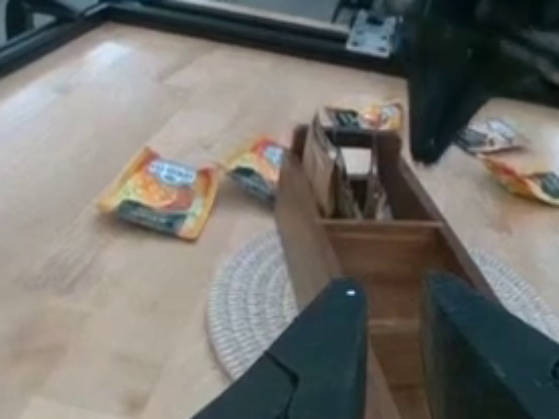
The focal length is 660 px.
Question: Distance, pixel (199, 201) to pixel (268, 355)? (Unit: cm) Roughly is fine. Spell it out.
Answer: Thirty-seven centimetres.

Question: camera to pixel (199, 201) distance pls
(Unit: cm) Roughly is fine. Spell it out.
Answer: Forty-four centimetres.

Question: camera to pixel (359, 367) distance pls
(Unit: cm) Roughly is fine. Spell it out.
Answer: Eight centimetres.

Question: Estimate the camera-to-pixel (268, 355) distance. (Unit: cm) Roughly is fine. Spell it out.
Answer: Eight centimetres.

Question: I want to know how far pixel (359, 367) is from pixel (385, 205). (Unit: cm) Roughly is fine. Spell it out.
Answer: Thirty-three centimetres.

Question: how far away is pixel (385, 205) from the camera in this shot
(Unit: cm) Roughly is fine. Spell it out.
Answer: Forty centimetres.

